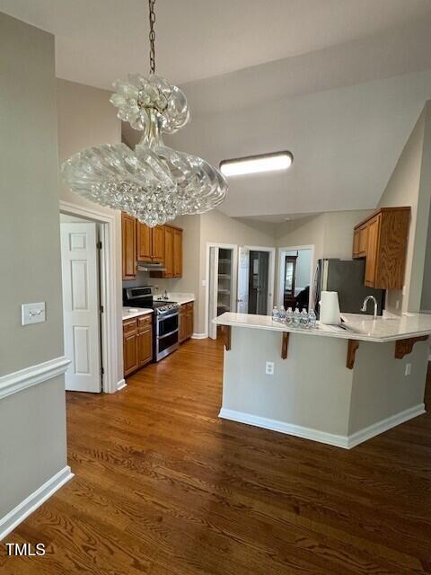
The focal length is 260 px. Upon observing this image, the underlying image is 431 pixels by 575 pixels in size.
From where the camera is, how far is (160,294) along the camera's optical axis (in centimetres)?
550

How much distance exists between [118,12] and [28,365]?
6.78 feet

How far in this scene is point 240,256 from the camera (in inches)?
228

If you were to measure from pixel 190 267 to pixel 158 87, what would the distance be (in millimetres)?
4214

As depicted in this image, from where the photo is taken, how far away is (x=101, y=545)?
1423mm

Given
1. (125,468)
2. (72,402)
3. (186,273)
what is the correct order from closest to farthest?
(125,468)
(72,402)
(186,273)

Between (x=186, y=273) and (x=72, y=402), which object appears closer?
(x=72, y=402)

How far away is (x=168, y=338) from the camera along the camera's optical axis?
4430mm

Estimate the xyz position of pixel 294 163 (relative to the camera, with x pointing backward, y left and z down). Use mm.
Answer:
(-3844, -1163, -1821)

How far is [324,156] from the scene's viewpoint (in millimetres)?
3682

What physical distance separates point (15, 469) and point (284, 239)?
19.2ft

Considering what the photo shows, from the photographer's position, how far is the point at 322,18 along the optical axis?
4.86 feet

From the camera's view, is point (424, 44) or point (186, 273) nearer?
point (424, 44)

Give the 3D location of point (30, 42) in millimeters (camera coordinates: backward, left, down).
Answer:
(-1536, 1080, -1432)

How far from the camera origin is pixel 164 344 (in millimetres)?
4324

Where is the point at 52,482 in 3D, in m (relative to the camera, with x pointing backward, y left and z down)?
(-1.77, 1.10, 1.31)

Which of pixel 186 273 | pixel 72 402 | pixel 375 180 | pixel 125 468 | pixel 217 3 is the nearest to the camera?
pixel 217 3

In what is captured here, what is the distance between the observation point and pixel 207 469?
197cm

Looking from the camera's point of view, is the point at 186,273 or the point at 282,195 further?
the point at 186,273

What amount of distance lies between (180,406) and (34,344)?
5.64ft

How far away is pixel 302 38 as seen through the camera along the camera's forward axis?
163 centimetres

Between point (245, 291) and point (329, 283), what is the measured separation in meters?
2.19

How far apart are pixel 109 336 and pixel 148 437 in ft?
3.98
